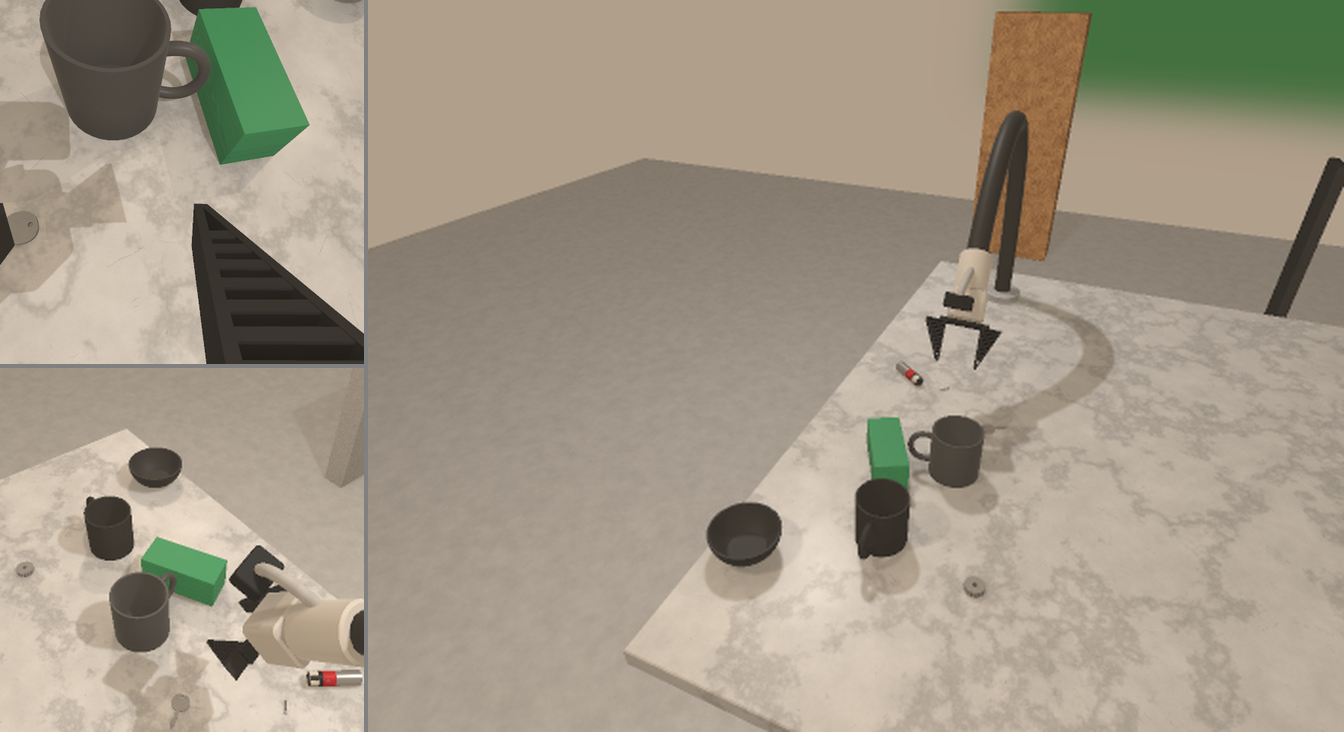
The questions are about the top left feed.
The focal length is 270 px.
Of the block and the key, which is nearer to your fingertips?
Answer: the key
From the end effector's own viewpoint, up or down to point at the mug near (114, 45)?
Answer: up
Tell me how much farther the gripper must advance to line up with the mug near (114, 45). [centimetres]
Answer: 19.0 centimeters
